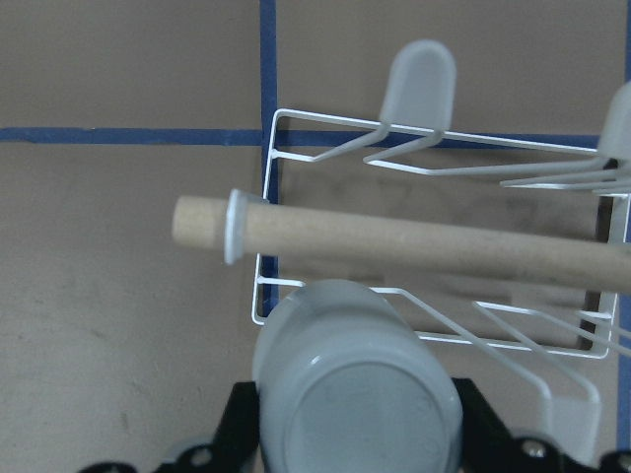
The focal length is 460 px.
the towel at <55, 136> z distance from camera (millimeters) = Not in this picture
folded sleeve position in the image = Not in frame
wooden rod position in the image = <425, 242>
the surface at <459, 130> camera distance (millimeters) = 291
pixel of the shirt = No shirt in view
closest between the surface at <360, 216> and the surface at <385, 31> = surface at <360, 216>
